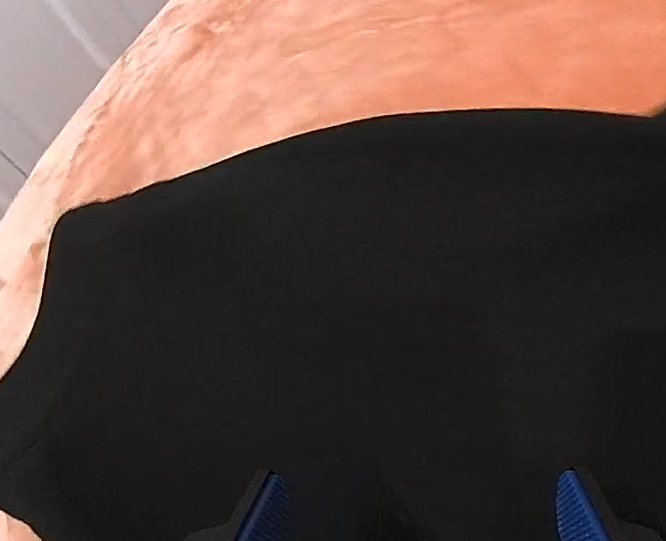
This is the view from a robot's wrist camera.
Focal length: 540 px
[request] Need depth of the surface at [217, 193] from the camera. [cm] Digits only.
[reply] 24.0
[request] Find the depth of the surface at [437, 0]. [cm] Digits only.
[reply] 31.6
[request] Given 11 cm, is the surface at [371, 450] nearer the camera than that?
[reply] no
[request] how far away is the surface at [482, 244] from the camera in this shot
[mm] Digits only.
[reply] 173
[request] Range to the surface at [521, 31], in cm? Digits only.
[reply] 26.4
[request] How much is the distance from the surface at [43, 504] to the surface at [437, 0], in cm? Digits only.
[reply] 35.4
